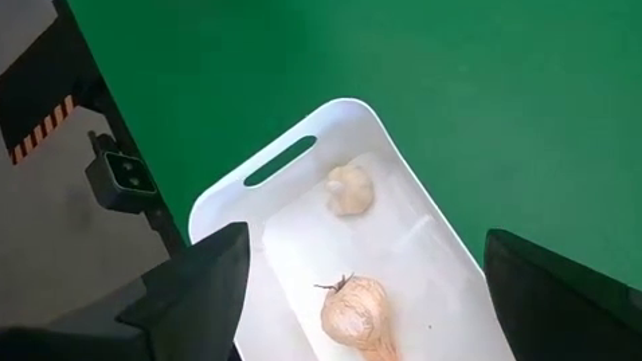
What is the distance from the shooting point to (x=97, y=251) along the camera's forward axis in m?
1.553

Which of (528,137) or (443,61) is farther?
(443,61)

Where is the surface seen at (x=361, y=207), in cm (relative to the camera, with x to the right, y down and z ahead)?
(3.0, 1.9, 31.8)

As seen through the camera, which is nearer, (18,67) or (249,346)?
(249,346)

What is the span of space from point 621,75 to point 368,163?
0.577 feet

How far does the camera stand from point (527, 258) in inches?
3.44

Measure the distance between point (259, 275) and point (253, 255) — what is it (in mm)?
17

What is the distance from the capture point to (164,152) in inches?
16.17

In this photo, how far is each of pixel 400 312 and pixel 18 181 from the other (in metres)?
1.992

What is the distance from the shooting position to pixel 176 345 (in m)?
0.067

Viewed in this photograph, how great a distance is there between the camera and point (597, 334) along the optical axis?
0.068m

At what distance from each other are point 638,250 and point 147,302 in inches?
11.31

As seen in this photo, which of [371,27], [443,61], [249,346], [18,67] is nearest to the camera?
[249,346]

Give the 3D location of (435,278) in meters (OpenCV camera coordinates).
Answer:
(0.078, 0.066, 0.294)

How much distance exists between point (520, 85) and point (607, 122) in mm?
60

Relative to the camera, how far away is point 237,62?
401mm

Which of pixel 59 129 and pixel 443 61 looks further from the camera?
pixel 59 129

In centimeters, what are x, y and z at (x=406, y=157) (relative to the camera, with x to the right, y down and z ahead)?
(6.3, -1.7, 32.1)

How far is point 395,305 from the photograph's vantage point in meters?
0.300

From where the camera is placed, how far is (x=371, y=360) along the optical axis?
0.924 feet

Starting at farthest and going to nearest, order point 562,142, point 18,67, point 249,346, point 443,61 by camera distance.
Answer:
point 18,67 > point 443,61 > point 562,142 > point 249,346

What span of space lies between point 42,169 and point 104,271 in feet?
1.871

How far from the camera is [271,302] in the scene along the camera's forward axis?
316mm
